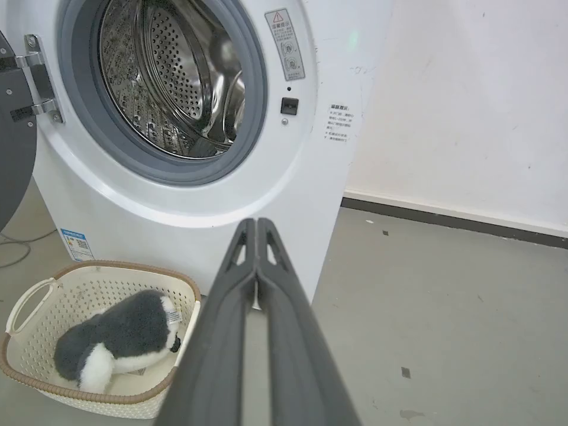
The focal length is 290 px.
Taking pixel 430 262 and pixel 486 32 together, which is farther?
pixel 430 262

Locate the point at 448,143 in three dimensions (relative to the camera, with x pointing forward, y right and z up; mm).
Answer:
(875, 469, 199)

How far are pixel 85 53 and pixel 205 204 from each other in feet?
1.03

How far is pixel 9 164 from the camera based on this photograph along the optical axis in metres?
0.41

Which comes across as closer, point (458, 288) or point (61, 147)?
point (61, 147)

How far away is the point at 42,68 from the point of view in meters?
0.41

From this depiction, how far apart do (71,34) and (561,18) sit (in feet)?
3.26

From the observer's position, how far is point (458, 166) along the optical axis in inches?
35.89

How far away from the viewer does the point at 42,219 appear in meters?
0.85

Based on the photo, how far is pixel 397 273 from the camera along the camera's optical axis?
85.0 centimetres

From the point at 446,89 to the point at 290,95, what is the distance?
0.60m

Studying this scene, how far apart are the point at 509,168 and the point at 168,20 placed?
102.8 cm

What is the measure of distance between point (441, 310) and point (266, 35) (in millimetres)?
745

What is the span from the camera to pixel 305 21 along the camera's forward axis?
1.083 feet

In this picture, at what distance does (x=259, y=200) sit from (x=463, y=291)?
0.66 metres

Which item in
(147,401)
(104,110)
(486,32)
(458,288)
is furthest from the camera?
(458,288)

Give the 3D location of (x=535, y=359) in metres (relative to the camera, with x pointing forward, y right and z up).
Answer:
(0.680, 0.561, -0.327)

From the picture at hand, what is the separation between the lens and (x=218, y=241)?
54.7 centimetres

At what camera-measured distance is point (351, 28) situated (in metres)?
0.32

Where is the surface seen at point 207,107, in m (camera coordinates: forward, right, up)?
(0.808, -0.219, 0.301)

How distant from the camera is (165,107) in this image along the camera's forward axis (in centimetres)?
78.5

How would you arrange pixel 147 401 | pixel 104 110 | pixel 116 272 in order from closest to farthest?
1. pixel 147 401
2. pixel 104 110
3. pixel 116 272

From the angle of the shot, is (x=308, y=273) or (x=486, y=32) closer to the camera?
(x=308, y=273)
